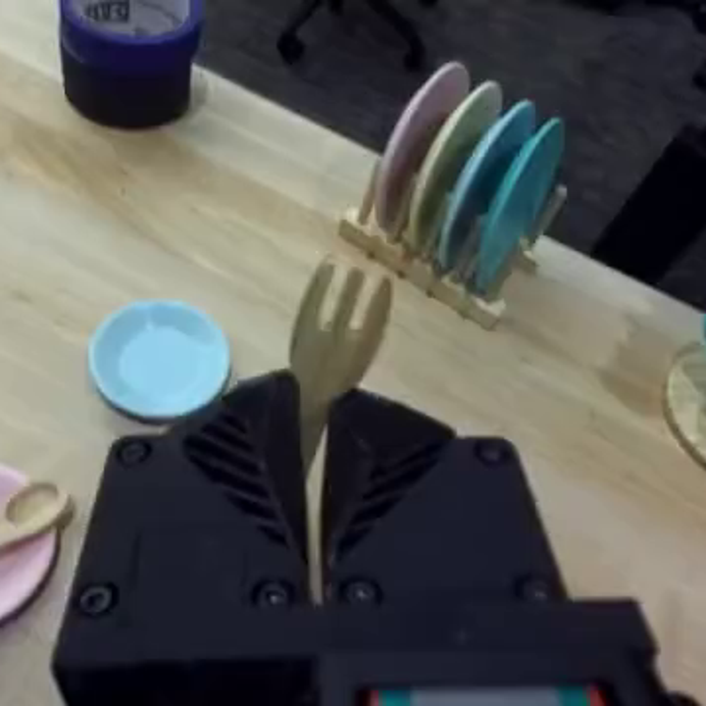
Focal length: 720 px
1. Grasp planning: width of the light blue plate at 157,352 in centimetres? Round it.
8
2. Give the 3D distance separating the spoon at 32,512 and the light blue plate at 157,352. Use centimetres. Round it.
12
3. The spoon at 32,512 — depth in centimetres? Round it.
34
